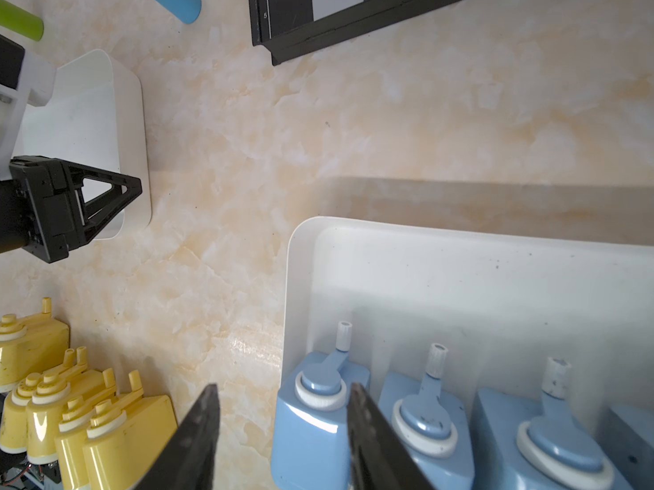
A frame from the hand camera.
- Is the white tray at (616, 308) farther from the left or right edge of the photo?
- left
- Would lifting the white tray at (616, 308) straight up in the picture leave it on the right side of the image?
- yes
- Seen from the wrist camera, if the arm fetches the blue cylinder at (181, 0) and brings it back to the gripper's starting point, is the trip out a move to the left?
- yes
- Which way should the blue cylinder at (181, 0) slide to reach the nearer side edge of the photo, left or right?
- left
